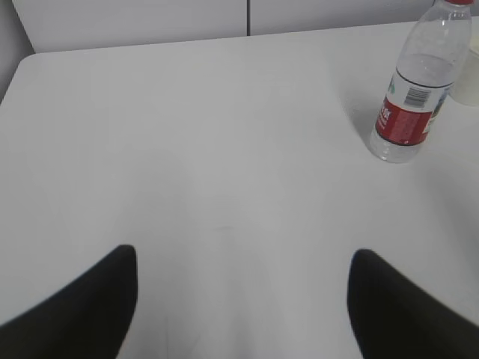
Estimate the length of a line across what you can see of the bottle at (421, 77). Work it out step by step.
True size ≈ 5.8 cm
Edge pixels: (395, 67), (448, 88)
Size in the image = √((448 − 395)² + (88 − 67)²) = 57 px
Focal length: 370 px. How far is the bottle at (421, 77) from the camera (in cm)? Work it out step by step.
Distance from the camera = focal length × true size / size in the image = 370 × 5.8 / 57 = 37.6 cm
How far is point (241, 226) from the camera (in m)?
0.41
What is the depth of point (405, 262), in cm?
37.6
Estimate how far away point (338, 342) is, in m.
0.33
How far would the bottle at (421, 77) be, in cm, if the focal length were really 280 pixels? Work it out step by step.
Distance from the camera = focal length × true size / size in the image = 280 × 5.8 / 57 = 28.5 cm
